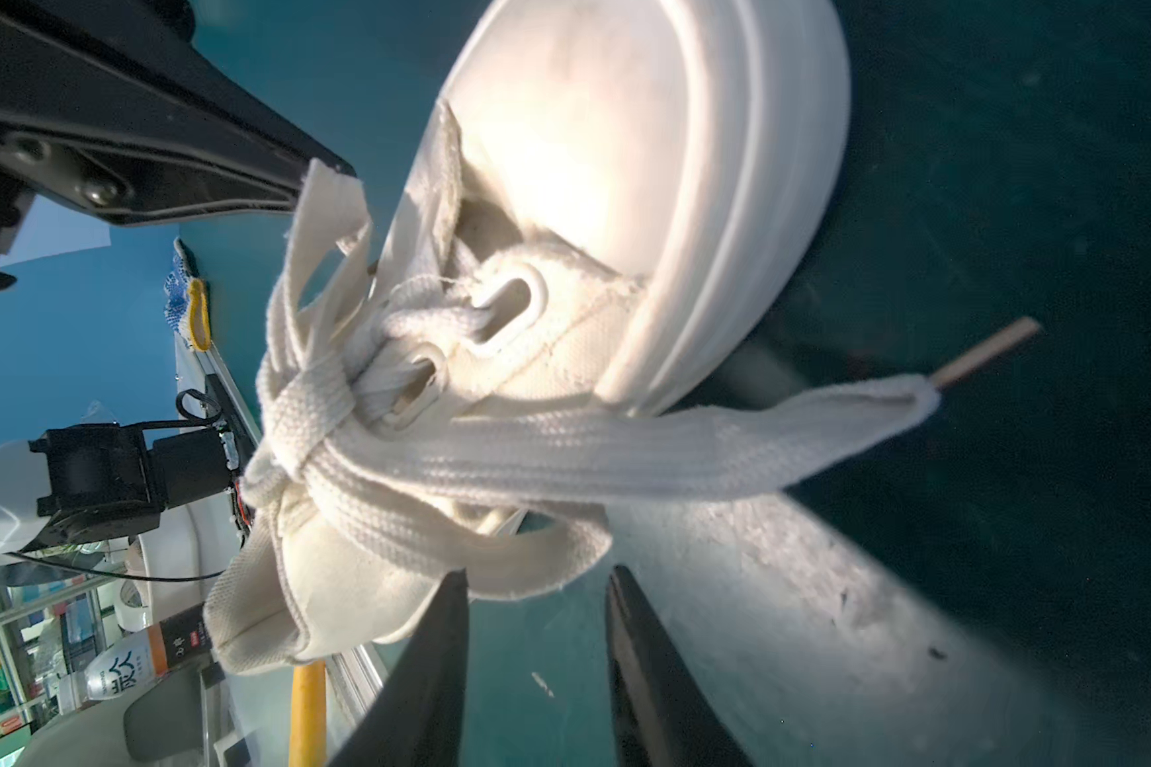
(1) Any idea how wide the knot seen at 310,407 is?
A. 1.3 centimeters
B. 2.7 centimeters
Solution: A
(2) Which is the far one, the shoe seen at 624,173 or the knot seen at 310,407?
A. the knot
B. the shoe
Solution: A
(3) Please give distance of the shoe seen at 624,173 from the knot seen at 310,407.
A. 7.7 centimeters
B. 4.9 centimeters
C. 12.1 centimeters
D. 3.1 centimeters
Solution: A
